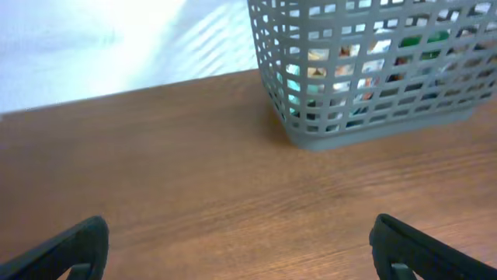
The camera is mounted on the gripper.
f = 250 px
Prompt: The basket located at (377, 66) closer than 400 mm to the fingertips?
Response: Yes

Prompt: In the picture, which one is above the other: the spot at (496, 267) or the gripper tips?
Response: The gripper tips

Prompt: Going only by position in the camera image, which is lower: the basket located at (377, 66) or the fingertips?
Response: The fingertips

